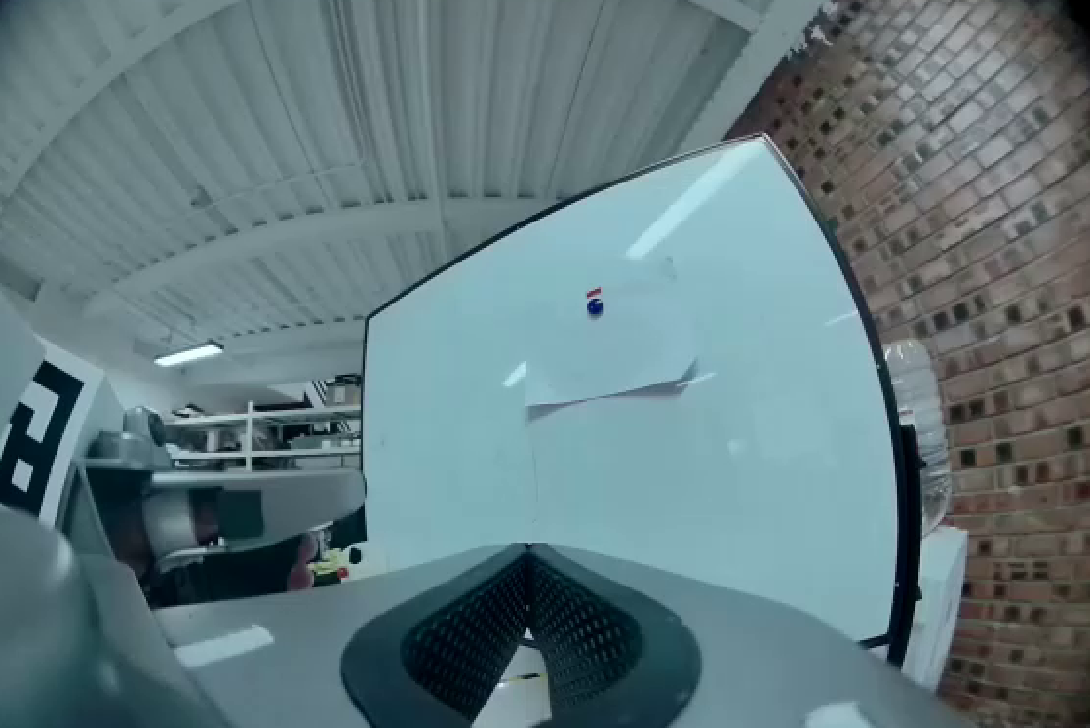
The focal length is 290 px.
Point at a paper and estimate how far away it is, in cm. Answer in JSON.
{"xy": [644, 344], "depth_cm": 43.7}
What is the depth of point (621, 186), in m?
0.475
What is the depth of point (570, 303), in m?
0.506
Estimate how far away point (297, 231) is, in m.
1.395
